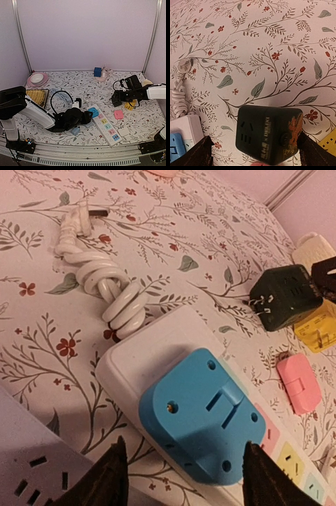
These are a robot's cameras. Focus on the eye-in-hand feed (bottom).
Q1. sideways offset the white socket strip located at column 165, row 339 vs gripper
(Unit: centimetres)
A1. 1.1cm left

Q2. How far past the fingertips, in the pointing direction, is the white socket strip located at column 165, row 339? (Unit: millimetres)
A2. 62mm

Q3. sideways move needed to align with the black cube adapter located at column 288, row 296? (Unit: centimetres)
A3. 11.1cm right

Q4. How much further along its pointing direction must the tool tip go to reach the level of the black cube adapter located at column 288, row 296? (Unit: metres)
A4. 0.171m

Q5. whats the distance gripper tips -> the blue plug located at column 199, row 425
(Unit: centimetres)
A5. 1.7cm

